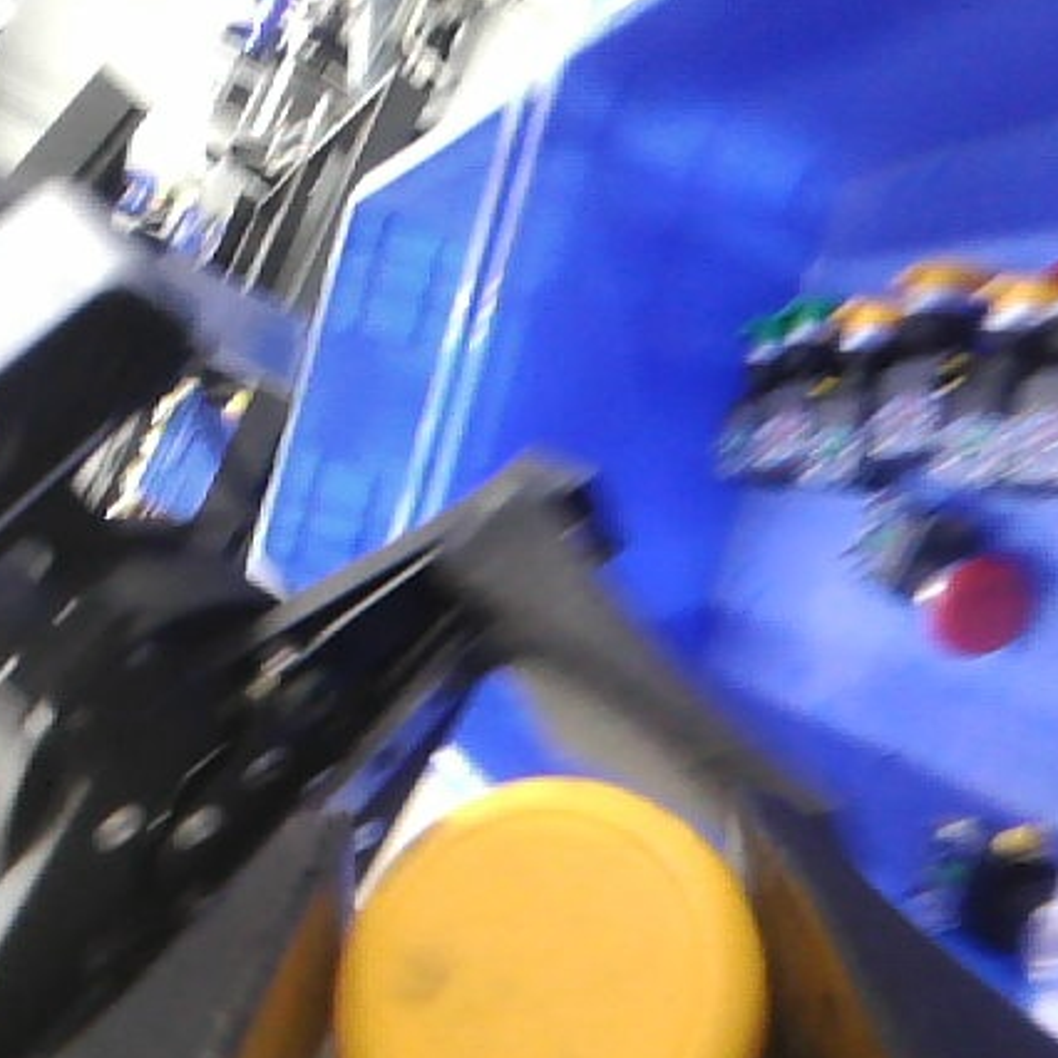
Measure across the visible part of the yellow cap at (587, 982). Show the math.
Real span ~ 3.5 cm
Edge pixels: (339, 982), (763, 982)
Apparent span = 763 - 339 = 424 px
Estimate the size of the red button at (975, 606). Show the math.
Real span ~ 3.5 cm
Edge pixels: (931, 629), (1029, 580)
Apparent span = sqrt((1029 - 931)**2 + (629 - 580)**2) = 110 px
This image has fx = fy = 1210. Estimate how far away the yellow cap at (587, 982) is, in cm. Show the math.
Depth = focal length * real span / apparent span = 1210 * 3.5 / 424 = 10.0 cm
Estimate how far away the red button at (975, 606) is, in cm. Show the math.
Depth = focal length * real span / apparent span = 1210 * 3.5 / 110 = 38.5 cm
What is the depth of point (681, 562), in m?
0.583
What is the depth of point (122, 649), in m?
0.172
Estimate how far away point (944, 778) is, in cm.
42.8
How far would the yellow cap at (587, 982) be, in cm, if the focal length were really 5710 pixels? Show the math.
Depth = focal length * real span / apparent span = 5710 * 3.5 / 424 = 47.1 cm
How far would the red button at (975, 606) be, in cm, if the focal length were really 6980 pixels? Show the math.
Depth = focal length * real span / apparent span = 6980 * 3.5 / 110 = 222.1 cm
